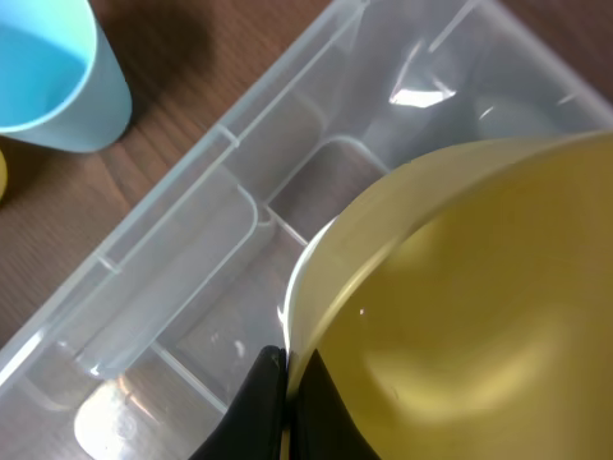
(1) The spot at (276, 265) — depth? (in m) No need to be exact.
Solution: 0.25 m
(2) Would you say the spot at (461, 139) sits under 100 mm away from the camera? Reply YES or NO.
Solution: NO
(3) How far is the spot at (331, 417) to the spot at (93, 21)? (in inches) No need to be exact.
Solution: 7 in
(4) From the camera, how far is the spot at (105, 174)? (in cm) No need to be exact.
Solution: 25 cm
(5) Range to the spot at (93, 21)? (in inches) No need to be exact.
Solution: 6 in
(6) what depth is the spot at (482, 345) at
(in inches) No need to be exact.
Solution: 6 in
